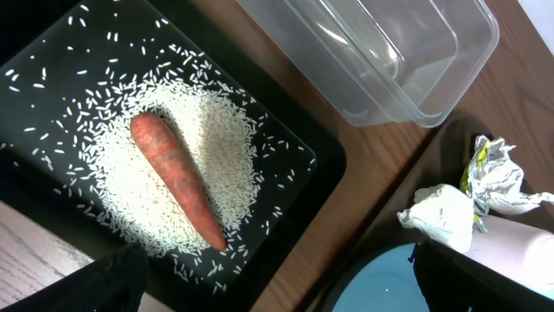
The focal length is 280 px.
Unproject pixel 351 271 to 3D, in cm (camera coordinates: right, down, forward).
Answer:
(6.8, 10.8, 26.3)

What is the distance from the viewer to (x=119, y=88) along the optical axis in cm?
23.2

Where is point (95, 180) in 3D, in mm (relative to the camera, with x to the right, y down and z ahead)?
(-147, 19, 223)

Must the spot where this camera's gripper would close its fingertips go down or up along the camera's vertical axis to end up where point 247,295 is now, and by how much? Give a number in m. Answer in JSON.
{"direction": "down", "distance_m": 0.082}

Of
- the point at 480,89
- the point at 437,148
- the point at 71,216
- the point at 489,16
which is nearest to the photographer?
the point at 71,216

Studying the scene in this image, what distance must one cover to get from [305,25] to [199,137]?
12.9 centimetres

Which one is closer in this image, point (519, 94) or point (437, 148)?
point (437, 148)

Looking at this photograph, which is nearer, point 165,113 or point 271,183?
point 165,113

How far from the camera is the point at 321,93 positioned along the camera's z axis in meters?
0.293

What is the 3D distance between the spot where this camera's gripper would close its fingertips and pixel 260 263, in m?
0.170

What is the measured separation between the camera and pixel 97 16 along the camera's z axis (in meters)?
0.230

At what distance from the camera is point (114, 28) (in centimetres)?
23.4

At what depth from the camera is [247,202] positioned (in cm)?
26.1

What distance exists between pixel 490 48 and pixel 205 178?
10.78 inches

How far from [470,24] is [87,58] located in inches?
13.12

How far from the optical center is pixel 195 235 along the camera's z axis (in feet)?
0.800

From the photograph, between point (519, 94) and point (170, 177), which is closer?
point (170, 177)

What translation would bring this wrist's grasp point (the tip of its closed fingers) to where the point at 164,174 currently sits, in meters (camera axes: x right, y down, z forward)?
(-0.089, -0.020, 0.125)

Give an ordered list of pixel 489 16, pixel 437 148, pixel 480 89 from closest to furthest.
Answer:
pixel 489 16 < pixel 437 148 < pixel 480 89

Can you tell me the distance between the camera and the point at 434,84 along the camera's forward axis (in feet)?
0.855

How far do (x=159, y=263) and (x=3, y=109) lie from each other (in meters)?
0.165

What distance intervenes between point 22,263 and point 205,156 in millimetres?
155

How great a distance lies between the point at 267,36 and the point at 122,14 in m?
0.128

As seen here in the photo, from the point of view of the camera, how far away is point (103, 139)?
226 millimetres

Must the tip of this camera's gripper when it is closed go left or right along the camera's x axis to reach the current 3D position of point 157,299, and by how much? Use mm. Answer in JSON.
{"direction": "left", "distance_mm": 88}

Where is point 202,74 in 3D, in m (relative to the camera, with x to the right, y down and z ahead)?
(-0.069, -0.075, 0.255)

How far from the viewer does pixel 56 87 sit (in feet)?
0.715
